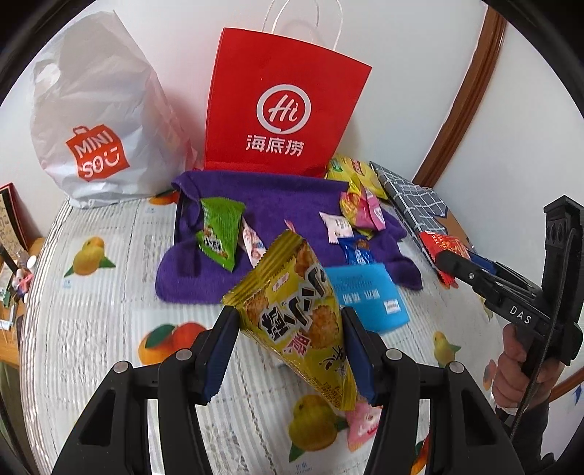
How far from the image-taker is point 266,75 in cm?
23.7

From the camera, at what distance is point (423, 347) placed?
26.9 centimetres

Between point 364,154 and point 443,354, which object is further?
point 364,154

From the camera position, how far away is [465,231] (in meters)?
0.53

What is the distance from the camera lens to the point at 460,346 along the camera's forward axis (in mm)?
283

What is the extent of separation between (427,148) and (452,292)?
0.49m

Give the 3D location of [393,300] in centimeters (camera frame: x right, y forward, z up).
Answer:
(12.1, 23.4, -5.3)

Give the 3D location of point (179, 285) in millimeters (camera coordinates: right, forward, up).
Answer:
(-111, 208, -32)

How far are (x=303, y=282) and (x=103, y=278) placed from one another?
25.9 centimetres

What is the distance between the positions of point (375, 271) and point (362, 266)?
1.6 cm

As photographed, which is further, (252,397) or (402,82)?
(402,82)

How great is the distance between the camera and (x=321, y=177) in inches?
16.19

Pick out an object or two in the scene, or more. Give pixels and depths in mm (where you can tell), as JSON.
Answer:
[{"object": "purple towel", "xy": [277, 205], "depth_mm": 372}, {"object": "fruit-print tablecloth", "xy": [91, 311]}, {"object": "yellow cracker packet", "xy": [305, 322], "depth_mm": 101}]

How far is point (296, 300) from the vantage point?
10.1cm

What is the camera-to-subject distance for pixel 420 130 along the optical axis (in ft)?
1.68

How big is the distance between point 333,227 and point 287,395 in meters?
0.25

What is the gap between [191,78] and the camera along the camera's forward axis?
0.28 m

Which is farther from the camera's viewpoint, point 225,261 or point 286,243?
point 225,261
